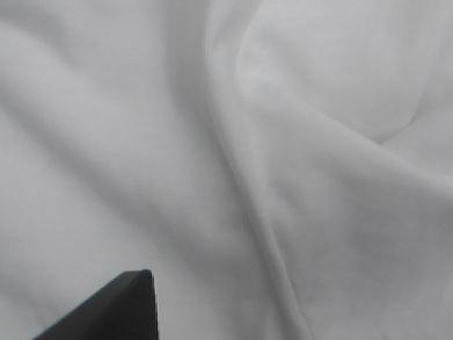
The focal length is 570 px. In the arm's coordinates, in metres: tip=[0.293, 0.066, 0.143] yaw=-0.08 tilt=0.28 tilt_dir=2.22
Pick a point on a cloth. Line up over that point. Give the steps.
Cloth: at (312, 114)
Where the gripper would land: (348, 223)
Offset right in the image ≈ -0.013 m
Offset up in the image ≈ 0.036 m
Image right, in the arm's axes = (cos(yaw), sin(yaw)) = (cos(-0.08), sin(-0.08)) = (0.997, -0.080)
Image up, in the arm's axes = (-sin(yaw), cos(yaw)) = (0.080, 0.997)
Move = offset right · image right + offset up · image up = -0.013 · (0.997, -0.080) + 0.036 · (0.080, 0.997) = (-0.010, 0.037) m
New position = tip + move = (0.293, 0.066) + (-0.010, 0.037) = (0.283, 0.103) m
Distance to move = √((-0.010)² + 0.037²) = 0.038 m
Lined up to begin with (within 0.02 m)? 0.038 ≥ 0.02, so no
